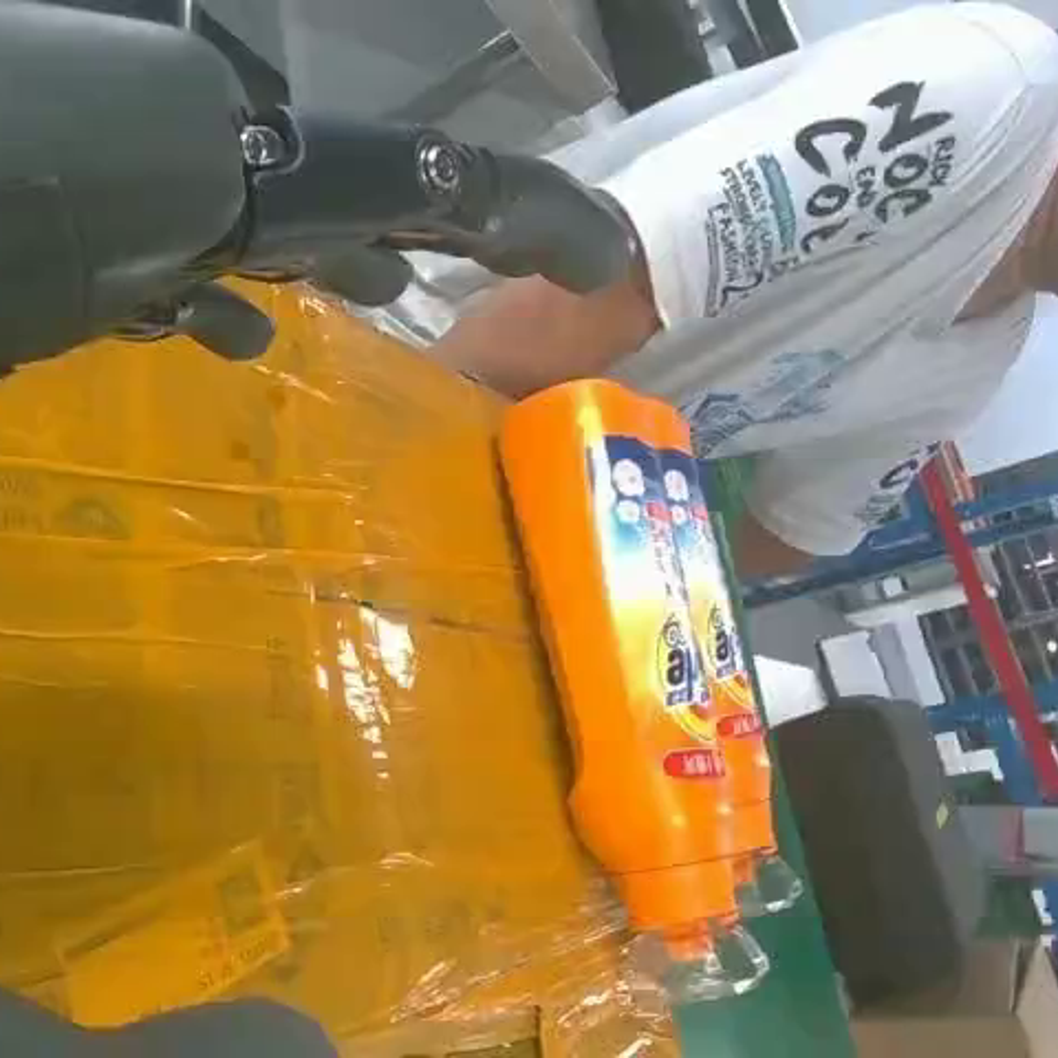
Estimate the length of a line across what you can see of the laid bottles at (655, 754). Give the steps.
Actual span ~ 29.6 cm
Edges: (569, 384), (711, 995)
Span in pixels = sqrt((711 - 569)**2 + (995 - 384)**2) = 627 px
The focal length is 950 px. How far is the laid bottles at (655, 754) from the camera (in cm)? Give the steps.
Depth = focal length * actual span / span in pixels = 950 * 29.6 / 627 = 44.8 cm
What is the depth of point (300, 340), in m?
0.399
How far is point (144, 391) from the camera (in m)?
0.314
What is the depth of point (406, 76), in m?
1.018
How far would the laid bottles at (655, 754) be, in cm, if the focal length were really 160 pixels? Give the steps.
Depth = focal length * actual span / span in pixels = 160 * 29.6 / 627 = 7.6 cm
